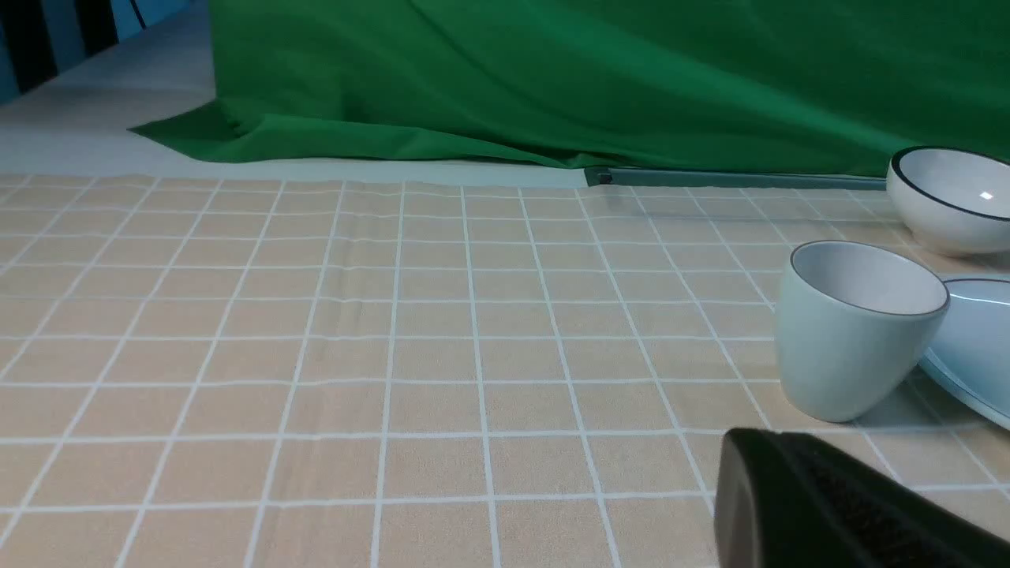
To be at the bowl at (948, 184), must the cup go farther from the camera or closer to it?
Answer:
farther
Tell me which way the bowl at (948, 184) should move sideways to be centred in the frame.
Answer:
left
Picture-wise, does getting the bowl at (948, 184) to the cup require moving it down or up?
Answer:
down
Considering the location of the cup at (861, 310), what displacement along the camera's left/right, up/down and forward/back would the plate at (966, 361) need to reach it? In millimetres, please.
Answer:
left by 103 / up by 31 / back by 89
